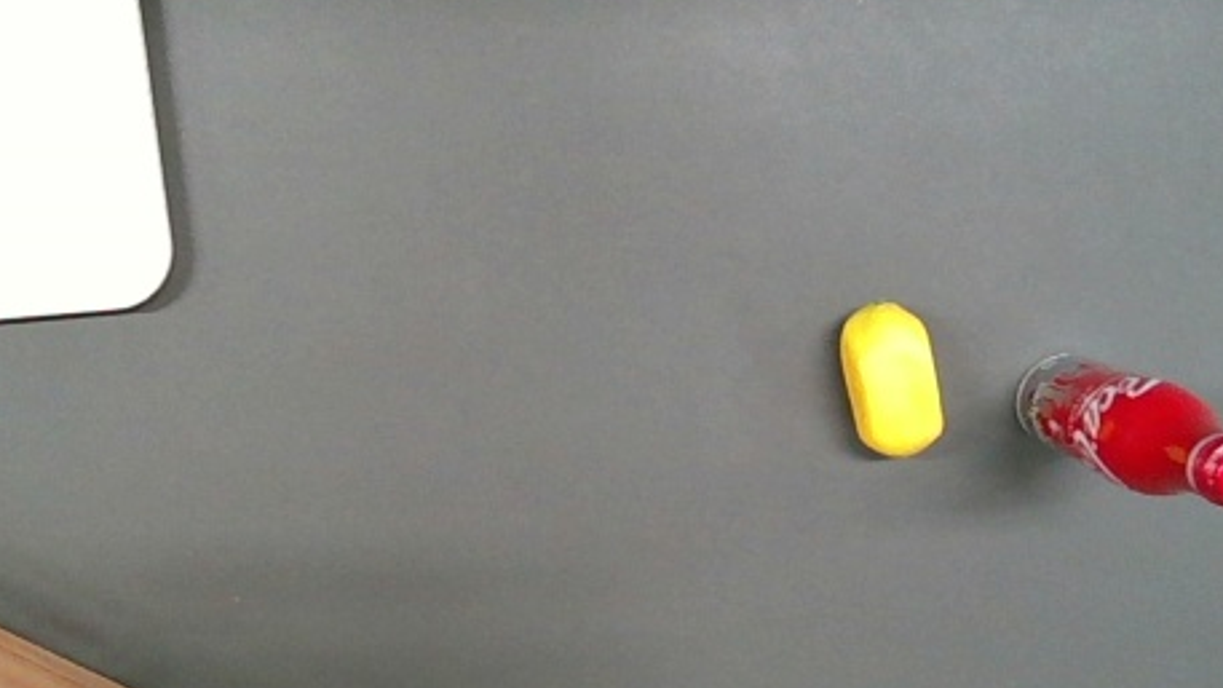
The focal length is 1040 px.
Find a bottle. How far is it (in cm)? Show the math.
Pixel: (1141, 429)
Endpoints: (1134, 489), (1169, 383)
Apparent size = √((1169 - 1134)² + (489 - 383)²) = 112 px
Actual size ≈ 5.1 cm
Distance = focal length × actual size / apparent size = 1040 × 5.1 / 112 = 47.4 cm
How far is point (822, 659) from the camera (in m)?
0.59
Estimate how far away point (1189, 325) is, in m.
0.55
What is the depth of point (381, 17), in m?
0.55
